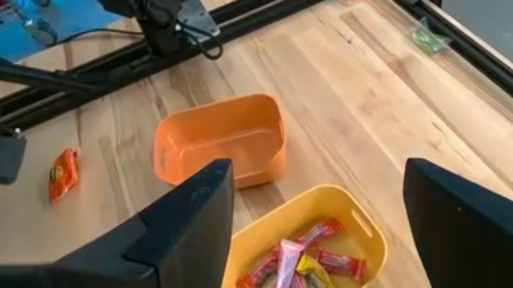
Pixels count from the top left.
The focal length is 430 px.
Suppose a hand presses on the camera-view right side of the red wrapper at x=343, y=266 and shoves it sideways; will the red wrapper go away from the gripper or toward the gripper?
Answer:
Toward the gripper
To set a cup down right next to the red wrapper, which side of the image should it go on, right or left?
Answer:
Right
